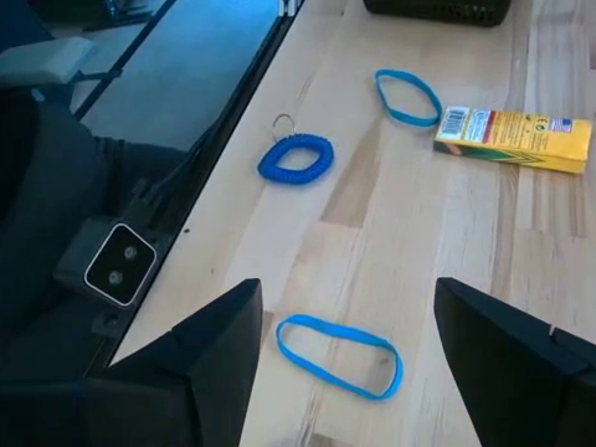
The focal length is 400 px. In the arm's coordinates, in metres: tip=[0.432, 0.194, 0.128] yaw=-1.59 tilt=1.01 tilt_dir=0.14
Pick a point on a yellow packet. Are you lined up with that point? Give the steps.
Yellow packet: pixel (514, 137)
Spot straight below the gripper: (397, 401)
Error right in the image ~ 0.096 m
Error up in the image ~ 0.158 m
Image right, in the arm's axes = (cos(yaw), sin(yaw)) = (cos(-1.59), sin(-1.59)) = (-0.019, -1.000)
Image up, in the arm's axes = (-sin(yaw), cos(yaw)) = (1.000, -0.019)
Move = error right * image right + error up * image up = 0.096 * (-0.019, -1.000) + 0.158 * (1.000, -0.019) = (0.156, -0.099) m
Goal = tip + move = (0.432, 0.194) + (0.156, -0.099) = (0.588, 0.095) m
Distance to move = sqrt(0.156**2 + (-0.099)**2) = 0.185 m
Lined up (within 0.02 m)? 0.185 >= 0.02, so no
